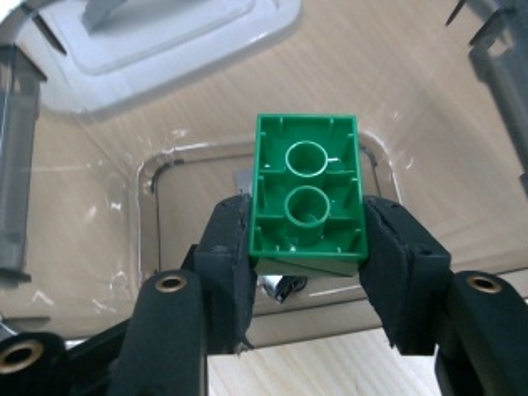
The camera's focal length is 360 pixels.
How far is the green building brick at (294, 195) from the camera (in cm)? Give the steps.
Real size: about 2.8 cm
Opposite edges: (251, 195), (361, 195)
Apparent size = 361 - 251 = 110 px
Distance from the camera = focal length * real size / apparent size = 360 * 2.8 / 110 = 9.2 cm
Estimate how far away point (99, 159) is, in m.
0.27
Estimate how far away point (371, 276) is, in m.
0.09
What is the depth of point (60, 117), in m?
0.18
